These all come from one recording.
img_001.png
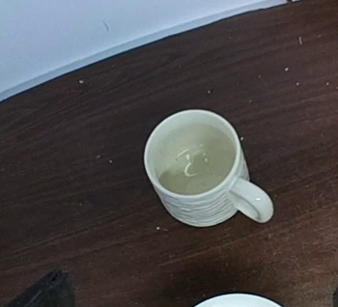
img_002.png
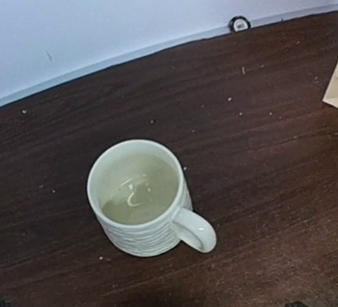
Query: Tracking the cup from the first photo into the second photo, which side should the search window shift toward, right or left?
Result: Left
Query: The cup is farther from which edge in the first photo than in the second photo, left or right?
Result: Left
